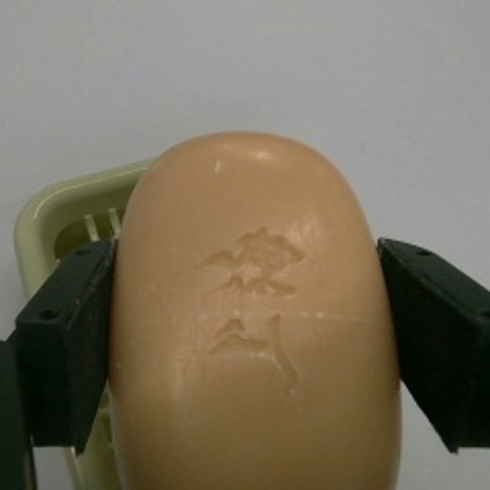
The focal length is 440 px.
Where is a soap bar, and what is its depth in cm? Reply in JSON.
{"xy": [256, 405], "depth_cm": 7.0}
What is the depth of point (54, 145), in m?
0.198
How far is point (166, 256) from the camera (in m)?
0.082
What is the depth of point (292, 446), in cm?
6.9
